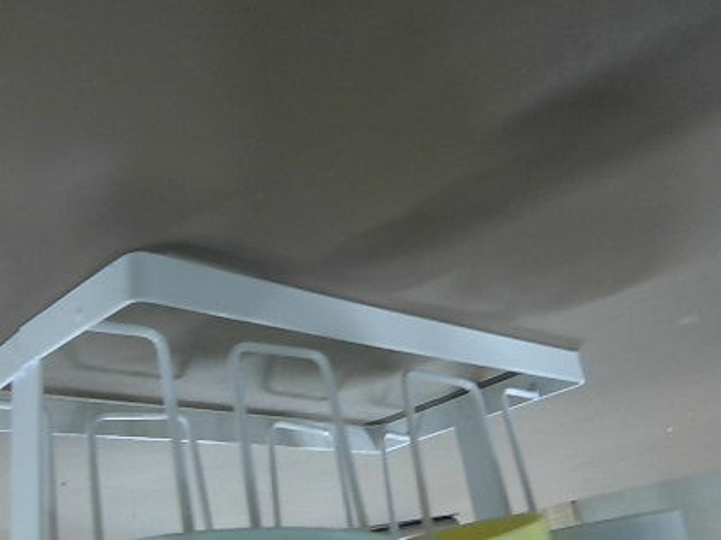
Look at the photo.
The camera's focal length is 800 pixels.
the spot at column 508, row 43 depth value	6.2 in.
3D dist the spot at column 592, row 325 to the spot at column 2, row 533	18.8 in.
the spot at column 2, row 533 observed depth	23.1 in.
camera range to the spot at column 245, row 315	9.0 in.
